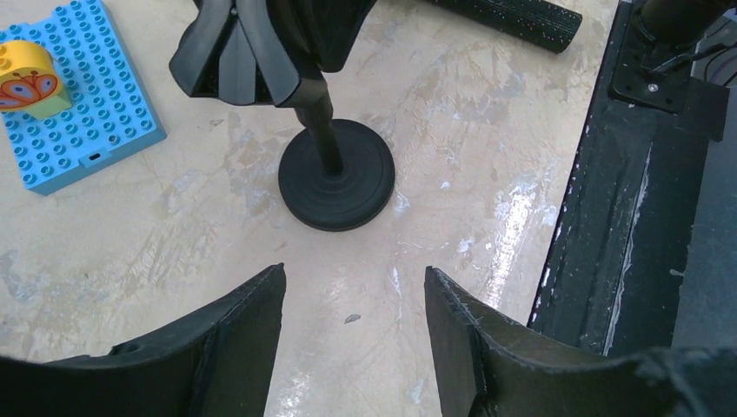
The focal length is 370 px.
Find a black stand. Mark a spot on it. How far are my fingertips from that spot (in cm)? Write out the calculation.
Where the fingertips would meet: pixel (354, 273), depth ≈ 14.8 cm
Black stand: pixel (336, 167), depth ≈ 33.6 cm
Ahead = object depth - fingertip depth = 33.6 - 14.8 = 18.8 cm
Right of the fingertips ≈ -2.6 cm
Down from the fingertips ≈ -6.4 cm
Straight-line distance = sqrt(ahead^2 + right^2 + down^2) = sqrt(18.8^2 + (-2.6)^2 + (-6.4)^2) = 20.0 cm
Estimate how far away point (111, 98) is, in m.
0.364
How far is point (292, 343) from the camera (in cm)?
31.7
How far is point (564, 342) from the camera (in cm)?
31.2
